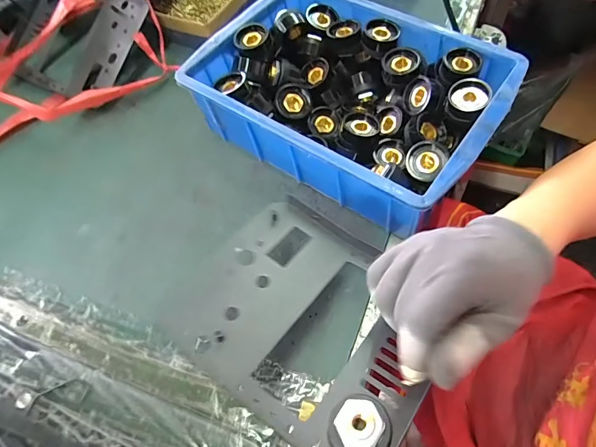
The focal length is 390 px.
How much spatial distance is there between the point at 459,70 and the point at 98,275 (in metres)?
0.407

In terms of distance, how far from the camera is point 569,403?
29.1 cm

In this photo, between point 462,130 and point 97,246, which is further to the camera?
point 97,246

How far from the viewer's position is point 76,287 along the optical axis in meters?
0.396

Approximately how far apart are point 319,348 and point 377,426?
0.352 feet

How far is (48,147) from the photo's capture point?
1.599ft

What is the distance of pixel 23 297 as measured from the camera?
398mm

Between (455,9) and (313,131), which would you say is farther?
(455,9)

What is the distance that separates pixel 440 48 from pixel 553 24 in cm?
104.9

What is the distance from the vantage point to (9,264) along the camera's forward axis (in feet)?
1.373

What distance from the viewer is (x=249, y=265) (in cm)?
31.8

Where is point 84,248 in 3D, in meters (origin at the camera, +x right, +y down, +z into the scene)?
(-0.214, 0.026, 0.418)

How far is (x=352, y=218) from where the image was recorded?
1.271 ft

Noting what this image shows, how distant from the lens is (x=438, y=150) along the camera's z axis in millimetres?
344

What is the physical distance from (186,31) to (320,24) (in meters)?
0.193

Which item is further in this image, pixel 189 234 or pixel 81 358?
pixel 189 234

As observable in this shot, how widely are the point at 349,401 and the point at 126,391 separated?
0.664 ft

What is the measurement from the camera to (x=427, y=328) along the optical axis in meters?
0.196

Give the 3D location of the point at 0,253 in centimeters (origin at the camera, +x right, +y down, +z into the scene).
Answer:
(-29.8, 3.0, 42.6)

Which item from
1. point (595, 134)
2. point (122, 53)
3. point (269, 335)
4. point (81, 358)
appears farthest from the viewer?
point (595, 134)

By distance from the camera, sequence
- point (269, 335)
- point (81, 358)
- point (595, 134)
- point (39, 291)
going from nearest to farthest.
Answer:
point (269, 335)
point (81, 358)
point (39, 291)
point (595, 134)

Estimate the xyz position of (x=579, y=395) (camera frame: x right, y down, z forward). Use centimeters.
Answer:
(21.9, 13.3, 28.5)

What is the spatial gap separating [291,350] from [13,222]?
0.332 metres
